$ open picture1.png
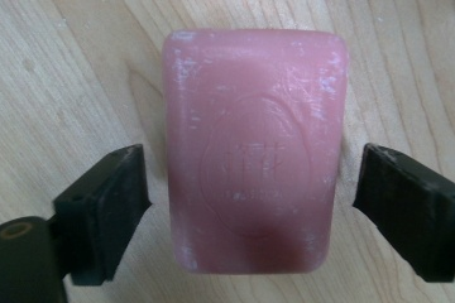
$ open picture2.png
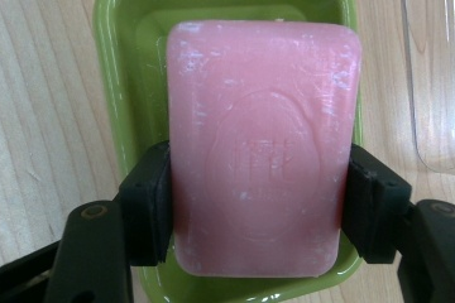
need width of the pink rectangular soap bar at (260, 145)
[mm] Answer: 46 mm
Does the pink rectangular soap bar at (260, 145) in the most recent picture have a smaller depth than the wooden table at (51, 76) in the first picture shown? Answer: yes
